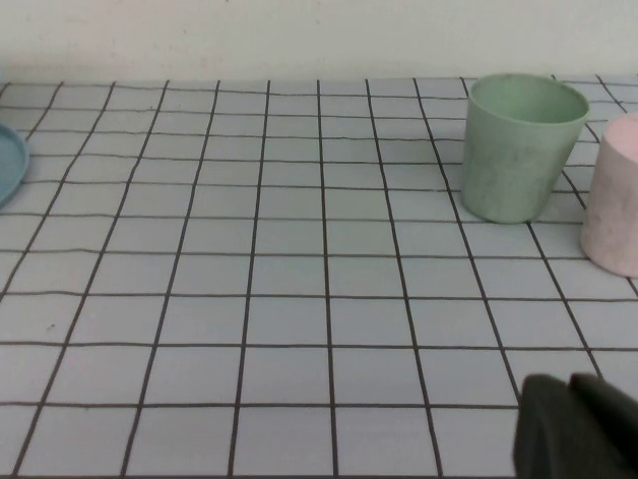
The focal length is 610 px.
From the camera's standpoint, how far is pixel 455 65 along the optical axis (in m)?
0.557

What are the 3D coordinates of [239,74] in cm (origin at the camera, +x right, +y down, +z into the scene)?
(-6.9, -14.3, 53.6)

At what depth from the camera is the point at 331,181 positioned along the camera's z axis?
43.0 centimetres

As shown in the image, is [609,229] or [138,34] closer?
[609,229]

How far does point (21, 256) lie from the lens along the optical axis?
13.83 inches

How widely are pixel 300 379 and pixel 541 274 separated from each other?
0.541 feet

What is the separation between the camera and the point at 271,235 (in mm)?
380

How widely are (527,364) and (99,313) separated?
22.3 cm

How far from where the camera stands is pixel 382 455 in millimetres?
269

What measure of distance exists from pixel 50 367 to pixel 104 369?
1.00 inches

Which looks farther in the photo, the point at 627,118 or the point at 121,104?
the point at 121,104

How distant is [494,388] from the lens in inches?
11.81

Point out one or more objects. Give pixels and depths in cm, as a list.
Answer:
- pink cup (621, 195): 34.6 cm
- green cup (523, 146): 36.1 cm

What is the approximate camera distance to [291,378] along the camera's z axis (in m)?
0.297

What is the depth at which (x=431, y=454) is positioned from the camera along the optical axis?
271 mm

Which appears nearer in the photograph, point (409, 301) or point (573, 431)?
point (573, 431)

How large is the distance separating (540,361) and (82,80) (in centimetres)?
42.1

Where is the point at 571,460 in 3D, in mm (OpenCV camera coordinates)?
(34, 30, 84)
